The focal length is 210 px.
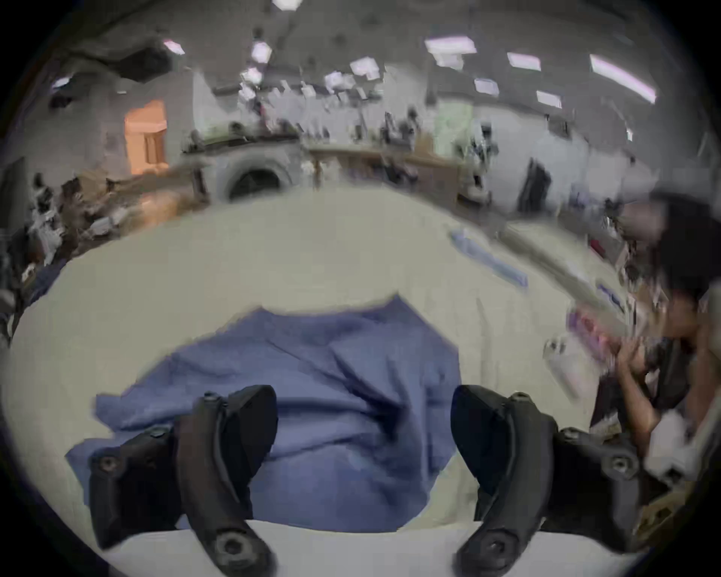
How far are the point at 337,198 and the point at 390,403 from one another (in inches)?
29.48

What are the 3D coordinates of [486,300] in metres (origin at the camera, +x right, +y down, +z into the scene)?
(0.259, 0.023, 0.395)

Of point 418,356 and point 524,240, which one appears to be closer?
point 418,356

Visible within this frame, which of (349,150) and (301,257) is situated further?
(349,150)

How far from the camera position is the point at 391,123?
4.041m

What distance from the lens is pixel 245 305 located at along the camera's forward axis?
31.3 cm

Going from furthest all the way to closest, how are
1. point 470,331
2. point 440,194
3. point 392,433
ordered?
point 440,194 → point 470,331 → point 392,433

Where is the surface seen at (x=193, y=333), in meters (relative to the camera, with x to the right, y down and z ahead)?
(-0.253, 0.066, 0.254)

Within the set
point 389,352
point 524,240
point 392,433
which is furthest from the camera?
point 524,240

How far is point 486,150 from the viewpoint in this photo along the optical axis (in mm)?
2690

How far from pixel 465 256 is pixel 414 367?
41.1 cm

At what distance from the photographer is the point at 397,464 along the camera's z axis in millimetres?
160

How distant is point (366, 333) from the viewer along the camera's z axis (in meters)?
0.265

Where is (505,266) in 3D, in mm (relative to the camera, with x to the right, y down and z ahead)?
(414, -66, 522)

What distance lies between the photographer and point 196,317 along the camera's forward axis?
276mm

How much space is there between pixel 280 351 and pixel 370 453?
0.498 feet

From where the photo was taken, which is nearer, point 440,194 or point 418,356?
point 418,356

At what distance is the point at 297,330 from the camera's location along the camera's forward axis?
10.05 inches

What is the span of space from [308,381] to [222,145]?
4.050 feet

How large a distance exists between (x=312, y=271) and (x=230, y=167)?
3.305 feet

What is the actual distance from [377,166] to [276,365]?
5095 mm

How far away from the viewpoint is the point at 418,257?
1.604ft

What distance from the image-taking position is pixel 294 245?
0.466 metres
